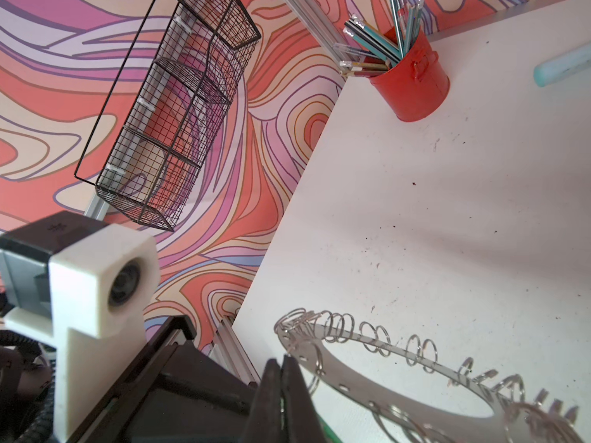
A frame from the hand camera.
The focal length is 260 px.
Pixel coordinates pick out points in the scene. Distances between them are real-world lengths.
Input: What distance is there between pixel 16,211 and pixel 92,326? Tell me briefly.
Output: I get 542 mm.
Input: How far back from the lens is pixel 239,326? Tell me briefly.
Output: It's about 631 mm away.
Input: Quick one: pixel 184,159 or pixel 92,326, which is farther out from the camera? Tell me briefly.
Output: It would be pixel 184,159.
